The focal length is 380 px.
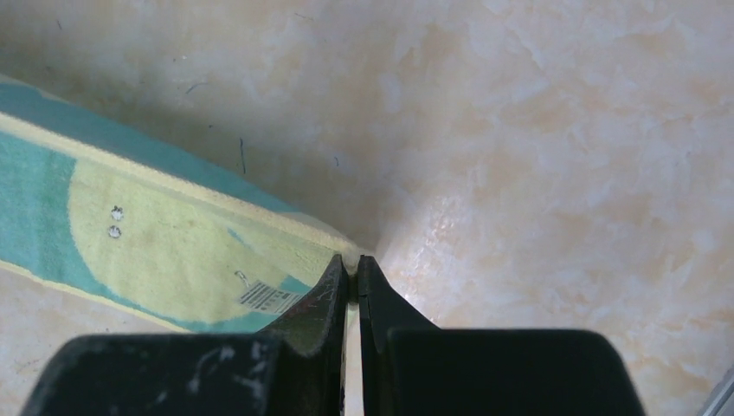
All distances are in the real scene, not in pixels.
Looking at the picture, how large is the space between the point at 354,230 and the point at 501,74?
0.140m

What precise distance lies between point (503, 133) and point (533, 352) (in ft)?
0.763

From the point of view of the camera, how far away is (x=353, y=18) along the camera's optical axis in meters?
0.239

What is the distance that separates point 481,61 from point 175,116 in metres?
0.210

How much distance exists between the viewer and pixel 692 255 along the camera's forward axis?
24.8cm

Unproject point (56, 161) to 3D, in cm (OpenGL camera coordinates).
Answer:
(-22.0, 3.5, -26.2)

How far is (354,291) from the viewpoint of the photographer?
12.0 cm

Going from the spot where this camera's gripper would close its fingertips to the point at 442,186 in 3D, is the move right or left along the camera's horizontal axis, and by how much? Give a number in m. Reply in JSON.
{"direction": "right", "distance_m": 0.055}

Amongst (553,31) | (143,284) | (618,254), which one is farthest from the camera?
(143,284)

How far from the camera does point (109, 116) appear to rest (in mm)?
263

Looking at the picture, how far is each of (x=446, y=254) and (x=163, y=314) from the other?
21.8cm

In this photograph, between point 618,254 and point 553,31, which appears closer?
point 553,31

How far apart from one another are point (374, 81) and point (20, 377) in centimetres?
37.6

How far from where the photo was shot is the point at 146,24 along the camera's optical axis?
0.819 ft

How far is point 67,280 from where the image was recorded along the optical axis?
0.937ft

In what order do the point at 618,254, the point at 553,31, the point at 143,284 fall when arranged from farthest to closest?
the point at 143,284, the point at 618,254, the point at 553,31

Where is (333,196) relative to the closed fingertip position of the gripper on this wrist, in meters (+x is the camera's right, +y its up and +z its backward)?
(-0.019, 0.030, -0.112)

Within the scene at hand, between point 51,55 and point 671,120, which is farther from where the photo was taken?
point 51,55

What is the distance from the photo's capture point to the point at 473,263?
261 mm

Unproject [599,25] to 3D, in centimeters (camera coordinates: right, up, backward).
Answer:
(14.3, 11.4, -22.8)

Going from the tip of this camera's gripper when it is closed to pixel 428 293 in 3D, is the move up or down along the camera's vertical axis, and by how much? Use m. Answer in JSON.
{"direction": "down", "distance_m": 0.039}

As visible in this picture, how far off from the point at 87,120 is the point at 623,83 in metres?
0.353

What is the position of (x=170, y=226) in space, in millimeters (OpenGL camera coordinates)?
(-140, -11, -265)

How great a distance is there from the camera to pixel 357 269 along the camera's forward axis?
126mm

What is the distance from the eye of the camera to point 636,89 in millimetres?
232

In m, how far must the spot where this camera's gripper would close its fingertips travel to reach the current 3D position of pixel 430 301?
0.137

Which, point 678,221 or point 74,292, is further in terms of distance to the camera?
point 74,292
